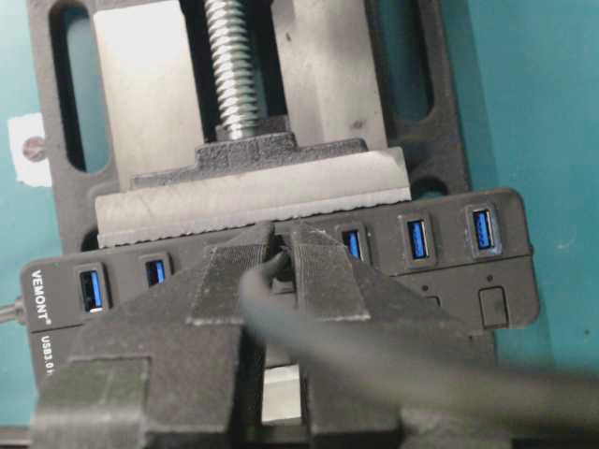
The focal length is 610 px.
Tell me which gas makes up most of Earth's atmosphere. Nitrogen.
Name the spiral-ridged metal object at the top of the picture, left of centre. It is a threaded metal screw.
Need depth of the surface at column 577, row 325 from the camera. [millimeters] 247 millimeters
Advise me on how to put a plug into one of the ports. Line it up straight and push gently.
Farther one, the fixed hub at column 487, row 282 or the surface at column 93, row 79? the surface at column 93, row 79
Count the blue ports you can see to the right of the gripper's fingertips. There are three blue ports to the right of the fingertips.
The surface at column 393, row 110 is how far from the camera, in millimeters? 230 millimeters
